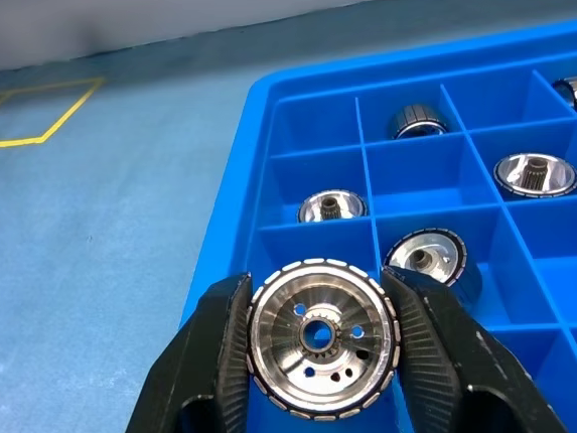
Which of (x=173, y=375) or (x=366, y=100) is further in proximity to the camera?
(x=366, y=100)

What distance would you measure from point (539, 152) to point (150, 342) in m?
0.22

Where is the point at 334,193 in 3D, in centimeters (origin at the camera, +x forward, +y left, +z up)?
(19.7, -2.3, 1.1)

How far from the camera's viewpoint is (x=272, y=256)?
18.0 cm

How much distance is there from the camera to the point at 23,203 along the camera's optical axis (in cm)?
31.9

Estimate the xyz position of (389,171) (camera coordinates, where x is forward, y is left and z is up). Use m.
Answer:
(0.211, -0.053, 0.023)

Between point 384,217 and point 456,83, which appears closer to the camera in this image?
point 384,217

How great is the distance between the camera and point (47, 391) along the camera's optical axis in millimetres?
186

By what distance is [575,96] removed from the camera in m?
0.20

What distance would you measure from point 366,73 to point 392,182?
6.6 centimetres

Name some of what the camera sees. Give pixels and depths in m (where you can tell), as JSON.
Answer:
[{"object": "blue tray", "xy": [231, 227], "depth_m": 0.153}, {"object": "held roller", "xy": [321, 339]}]

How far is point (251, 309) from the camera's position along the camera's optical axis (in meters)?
0.10

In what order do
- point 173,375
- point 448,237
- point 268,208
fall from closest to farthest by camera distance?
point 173,375 → point 448,237 → point 268,208

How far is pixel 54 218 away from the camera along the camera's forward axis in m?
0.29

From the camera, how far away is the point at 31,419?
6.94 inches

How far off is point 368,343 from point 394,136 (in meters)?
0.15

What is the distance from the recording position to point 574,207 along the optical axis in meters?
0.16

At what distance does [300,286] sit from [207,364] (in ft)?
0.13
